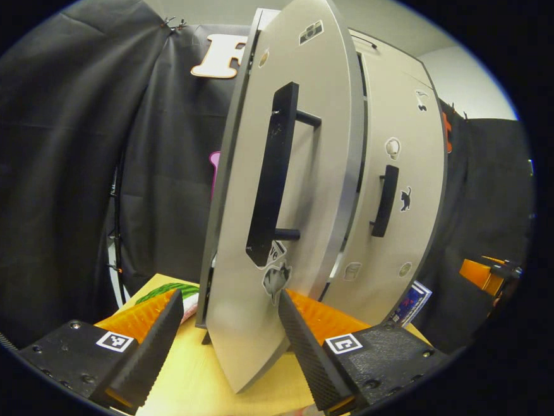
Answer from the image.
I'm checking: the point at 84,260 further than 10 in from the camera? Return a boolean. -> true
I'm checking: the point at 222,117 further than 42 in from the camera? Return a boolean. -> false
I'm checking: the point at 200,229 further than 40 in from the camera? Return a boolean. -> false
